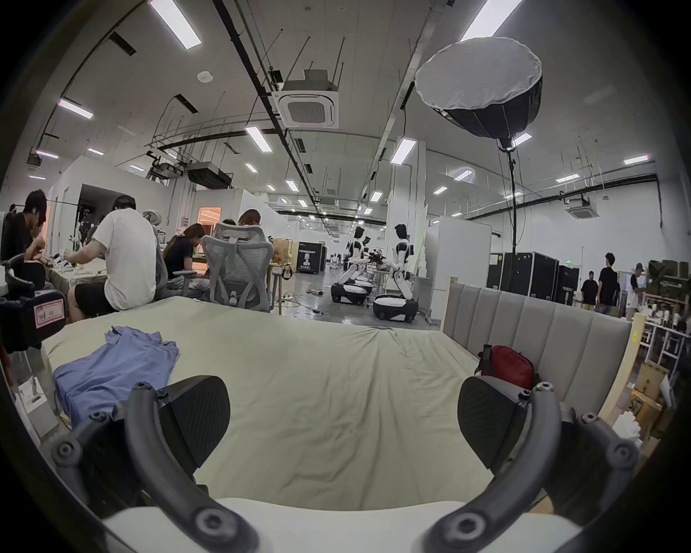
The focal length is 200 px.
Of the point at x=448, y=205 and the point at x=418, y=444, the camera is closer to the point at x=418, y=444.
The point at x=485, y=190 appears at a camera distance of 6.51 m.
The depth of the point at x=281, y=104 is 2.39 m.
